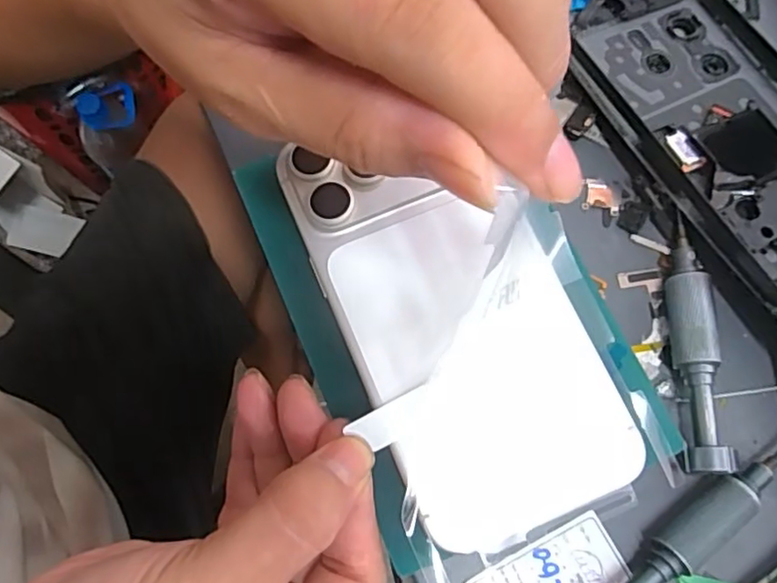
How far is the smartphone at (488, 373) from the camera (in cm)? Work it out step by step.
Opposite edges: (291, 146), (498, 552)
Actual size across the line of sight ≈ 15.8 cm
Size in the image = √((498 - 291)² + (552 - 146)²) = 456 px
Focal length ≈ 600 px
Distance from the camera = focal length × actual size / size in the image = 600 × 15.8 / 456 = 20.8 cm
